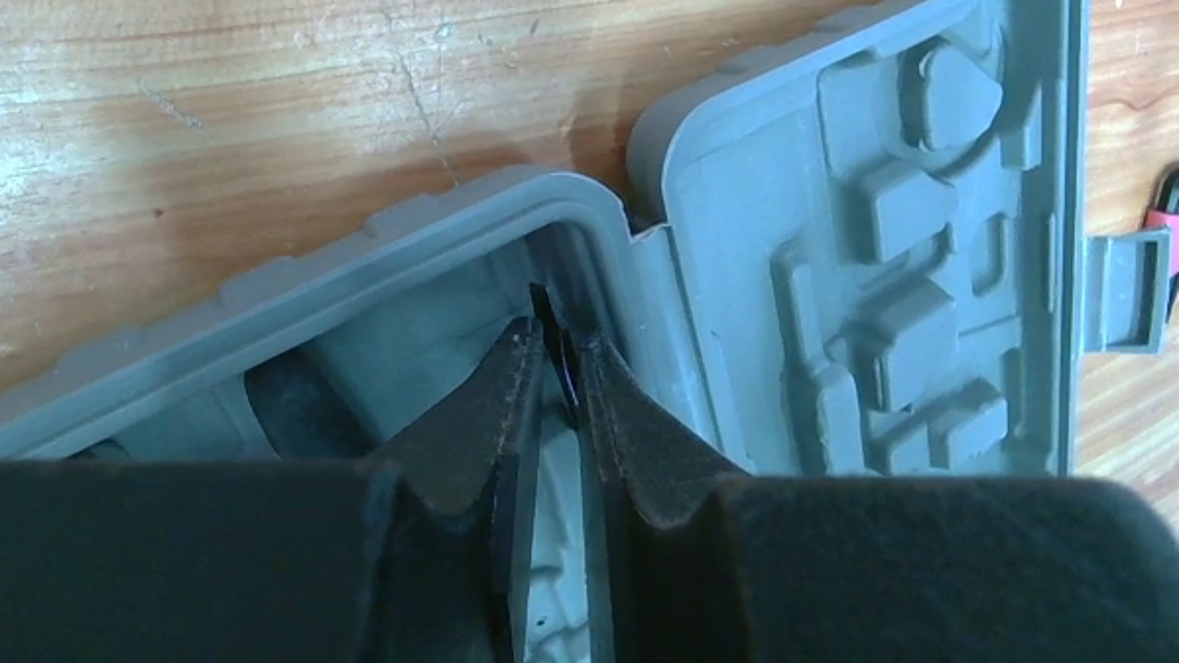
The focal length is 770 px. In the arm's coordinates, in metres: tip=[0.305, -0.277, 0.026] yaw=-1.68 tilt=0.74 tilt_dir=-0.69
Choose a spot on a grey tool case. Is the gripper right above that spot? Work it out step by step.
Grey tool case: at (867, 288)
Where the gripper would land: (524, 315)
Error right in the picture ≈ 0.093 m
Error up in the picture ≈ -0.005 m, after correcting for the viewing angle (in raw pixels, the point is above the landing spot)
Picture right, in the arm's axes = (cos(yaw), sin(yaw)) = (cos(-1.68), sin(-1.68)) = (-0.109, -0.994)
Picture up, in the arm's axes = (-sin(yaw), cos(yaw)) = (0.994, -0.109)
Move = error right * picture right + error up * picture up = 0.093 * (-0.109, -0.994) + (-0.005) * (0.994, -0.109) = (-0.015, -0.092) m
New position = tip + move = (0.305, -0.277) + (-0.015, -0.092) = (0.290, -0.369) m
Length of the move = sqrt((-0.015)^2 + (-0.092)^2) = 0.093 m
Lined up (within 0.02 m)? 0.093 >= 0.02, so no
